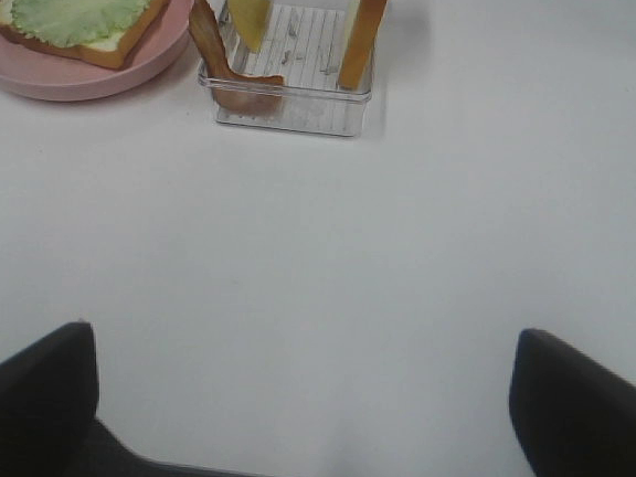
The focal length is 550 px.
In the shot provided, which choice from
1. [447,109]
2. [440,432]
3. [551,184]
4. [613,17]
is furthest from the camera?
[613,17]

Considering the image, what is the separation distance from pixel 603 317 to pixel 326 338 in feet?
0.594

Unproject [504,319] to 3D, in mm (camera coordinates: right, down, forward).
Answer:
(120, 52, 363)

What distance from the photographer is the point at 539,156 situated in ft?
1.449

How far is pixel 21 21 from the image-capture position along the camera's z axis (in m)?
0.467

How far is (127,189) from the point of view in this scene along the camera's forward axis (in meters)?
0.408

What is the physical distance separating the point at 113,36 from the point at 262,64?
12.7 cm

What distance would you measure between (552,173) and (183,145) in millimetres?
289

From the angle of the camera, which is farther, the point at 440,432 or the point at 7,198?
the point at 7,198

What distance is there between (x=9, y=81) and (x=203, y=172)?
0.171 meters

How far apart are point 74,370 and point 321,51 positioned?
0.445 m

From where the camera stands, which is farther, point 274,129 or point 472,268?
point 274,129

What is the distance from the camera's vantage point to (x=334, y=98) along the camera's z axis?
0.406 meters

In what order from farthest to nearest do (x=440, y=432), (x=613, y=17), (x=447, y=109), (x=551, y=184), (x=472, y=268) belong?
(x=613, y=17), (x=447, y=109), (x=551, y=184), (x=472, y=268), (x=440, y=432)

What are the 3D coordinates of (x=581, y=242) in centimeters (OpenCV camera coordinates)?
(18.7, 0.3, 39.8)

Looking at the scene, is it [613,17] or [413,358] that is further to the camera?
[613,17]

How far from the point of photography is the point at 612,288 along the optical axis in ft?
1.240

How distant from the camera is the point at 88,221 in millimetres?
391

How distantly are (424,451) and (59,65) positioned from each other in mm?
418

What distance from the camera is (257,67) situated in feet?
1.600

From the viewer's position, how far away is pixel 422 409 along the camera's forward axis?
0.329 meters

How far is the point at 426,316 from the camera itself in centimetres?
36.1

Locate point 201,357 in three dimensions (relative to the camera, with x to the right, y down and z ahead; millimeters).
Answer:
(-71, 73, 340)
